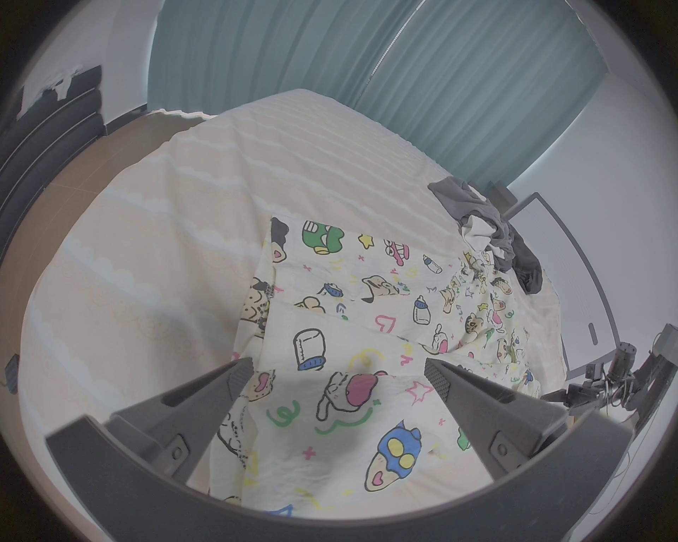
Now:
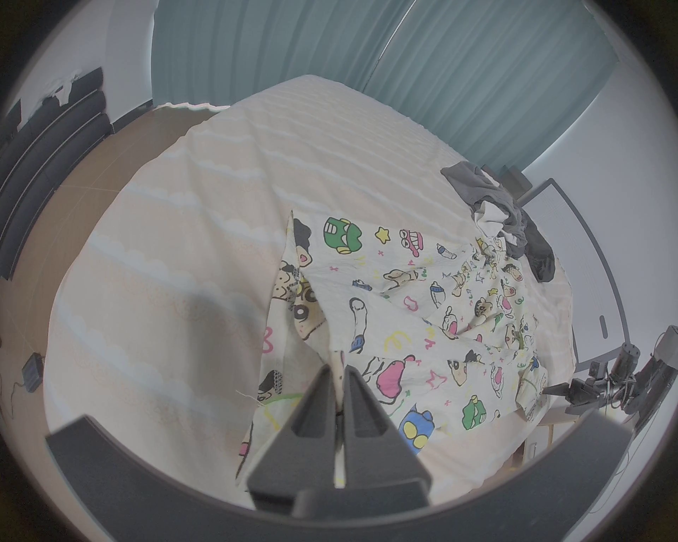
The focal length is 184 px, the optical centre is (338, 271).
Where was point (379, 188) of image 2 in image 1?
[365, 201]
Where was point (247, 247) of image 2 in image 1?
[219, 260]
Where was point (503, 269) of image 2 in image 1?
[492, 283]
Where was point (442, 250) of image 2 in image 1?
[428, 261]
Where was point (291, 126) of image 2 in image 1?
[278, 137]
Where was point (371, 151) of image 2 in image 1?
[358, 164]
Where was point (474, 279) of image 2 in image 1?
[463, 294]
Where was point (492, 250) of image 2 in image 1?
[480, 264]
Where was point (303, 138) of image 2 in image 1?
[289, 148]
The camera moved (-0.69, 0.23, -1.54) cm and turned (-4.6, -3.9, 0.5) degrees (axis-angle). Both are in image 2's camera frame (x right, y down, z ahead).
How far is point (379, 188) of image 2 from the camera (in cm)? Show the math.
In image 1: (365, 201)
Lens distortion: small
With the camera's turn undone = (365, 201) rotated by (4.6, 3.9, -0.5) degrees = (378, 182)
Shift in y = 182 - 188 = -6 px, too small to triangulate
Depth ≈ 29.7 cm
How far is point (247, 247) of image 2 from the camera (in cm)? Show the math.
In image 1: (219, 260)
Lens distortion: too large to triangulate
Depth ≈ 16.3 cm
